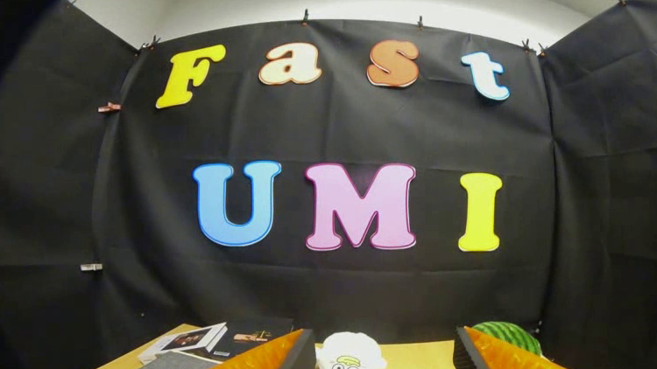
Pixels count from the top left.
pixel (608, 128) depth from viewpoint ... 24.5 inches
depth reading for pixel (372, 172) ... 37.8 inches
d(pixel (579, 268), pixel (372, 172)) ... 34.4 inches
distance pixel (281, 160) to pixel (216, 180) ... 10.2 inches
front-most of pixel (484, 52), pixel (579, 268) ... pixel (579, 268)
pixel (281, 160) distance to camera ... 39.0 inches
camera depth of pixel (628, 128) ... 20.6 inches
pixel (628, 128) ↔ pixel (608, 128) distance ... 3.9 inches
